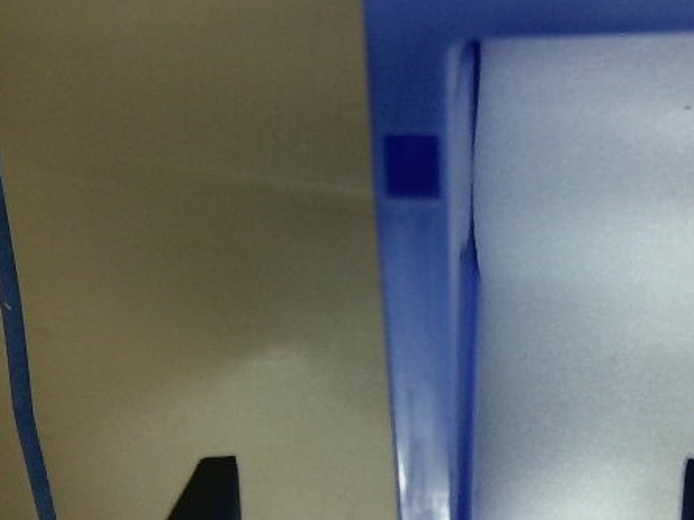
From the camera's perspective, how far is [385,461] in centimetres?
31.2

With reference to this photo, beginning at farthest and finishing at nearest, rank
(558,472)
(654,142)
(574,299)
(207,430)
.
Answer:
(207,430)
(558,472)
(574,299)
(654,142)

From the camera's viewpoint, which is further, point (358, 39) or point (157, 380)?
point (157, 380)

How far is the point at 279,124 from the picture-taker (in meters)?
0.254

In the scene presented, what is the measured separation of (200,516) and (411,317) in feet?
0.157

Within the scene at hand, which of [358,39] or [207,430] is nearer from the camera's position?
[358,39]

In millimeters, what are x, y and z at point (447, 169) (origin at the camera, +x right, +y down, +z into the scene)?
(15, -14, 108)

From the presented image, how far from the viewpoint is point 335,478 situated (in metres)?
0.323

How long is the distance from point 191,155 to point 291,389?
0.347 feet

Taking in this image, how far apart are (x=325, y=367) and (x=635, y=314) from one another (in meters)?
0.122

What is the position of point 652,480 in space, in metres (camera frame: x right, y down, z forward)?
(0.119, 0.086, 0.279)

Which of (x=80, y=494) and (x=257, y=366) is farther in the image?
(x=80, y=494)

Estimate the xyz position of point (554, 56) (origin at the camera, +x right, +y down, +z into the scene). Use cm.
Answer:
(6.3, -6.2, 21.5)

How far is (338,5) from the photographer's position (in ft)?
0.760

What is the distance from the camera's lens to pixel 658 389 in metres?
0.260

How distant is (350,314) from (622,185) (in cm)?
11.3

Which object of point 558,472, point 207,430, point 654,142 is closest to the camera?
point 654,142

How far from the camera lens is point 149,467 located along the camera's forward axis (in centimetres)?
34.0

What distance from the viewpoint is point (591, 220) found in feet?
0.766

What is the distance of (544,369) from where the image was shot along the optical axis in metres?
0.264

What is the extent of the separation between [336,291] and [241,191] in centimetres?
5.2

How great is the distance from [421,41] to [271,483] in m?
0.269

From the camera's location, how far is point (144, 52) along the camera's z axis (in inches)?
9.89
